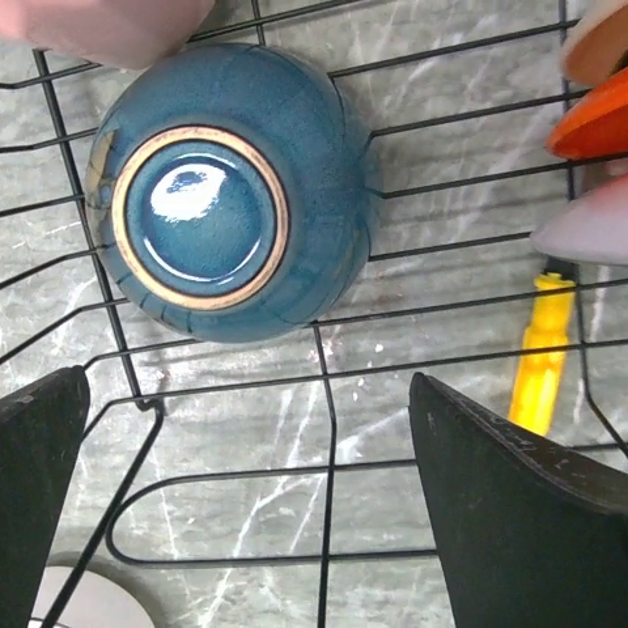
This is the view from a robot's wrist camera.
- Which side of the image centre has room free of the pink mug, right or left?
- Right.
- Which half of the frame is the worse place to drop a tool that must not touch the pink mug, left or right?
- Left.
